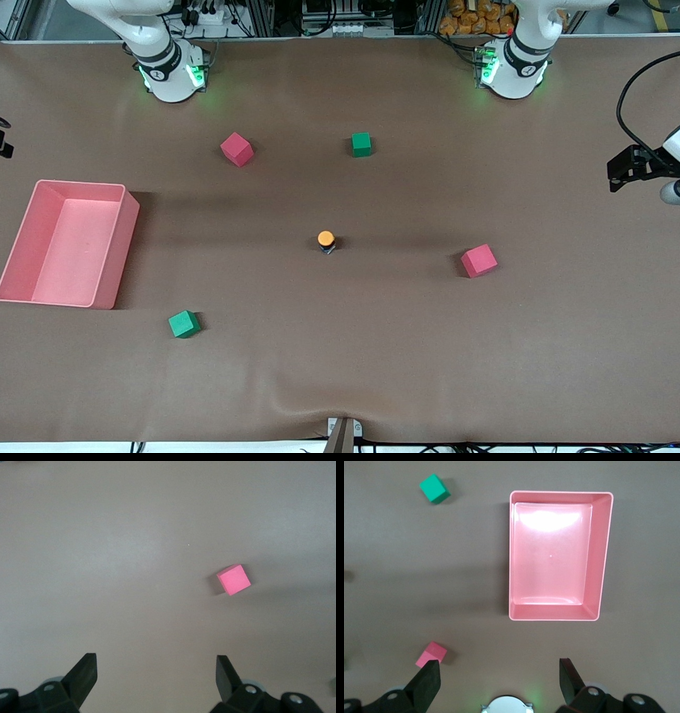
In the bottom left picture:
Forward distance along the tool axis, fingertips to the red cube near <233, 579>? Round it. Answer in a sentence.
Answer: Ignoring sideways offset, the red cube near <233, 579> is ahead of the fingertips along the approach axis by 36 centimeters.
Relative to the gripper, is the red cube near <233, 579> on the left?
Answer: no
